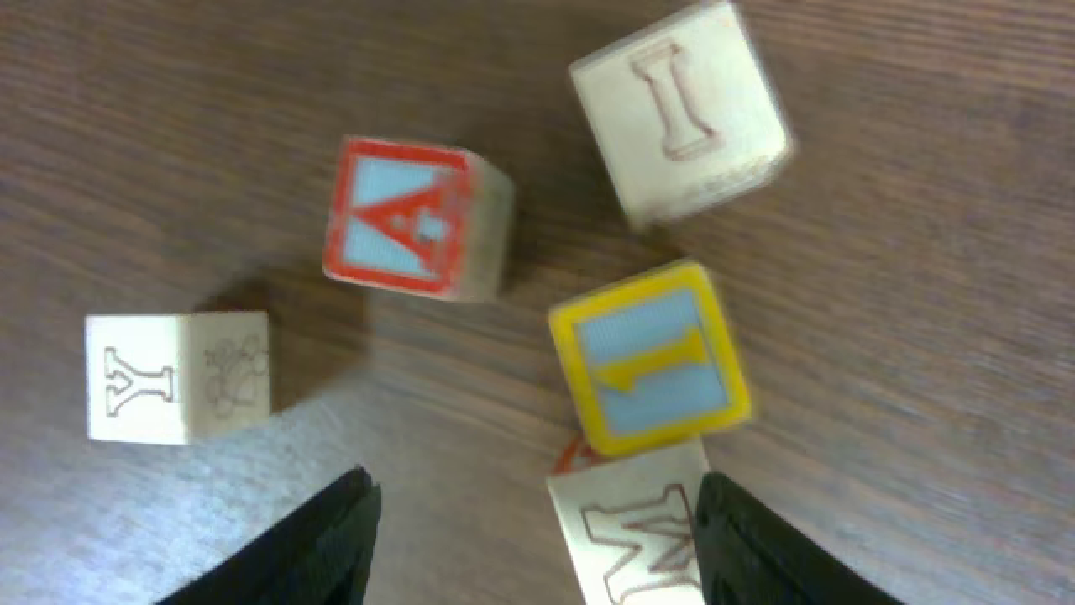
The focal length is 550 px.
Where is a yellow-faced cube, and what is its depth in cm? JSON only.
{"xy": [640, 333], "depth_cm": 10.0}
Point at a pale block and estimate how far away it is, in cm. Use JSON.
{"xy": [177, 367], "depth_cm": 12.5}
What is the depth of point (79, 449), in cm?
17.2
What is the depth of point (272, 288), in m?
0.15
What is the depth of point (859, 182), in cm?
11.9
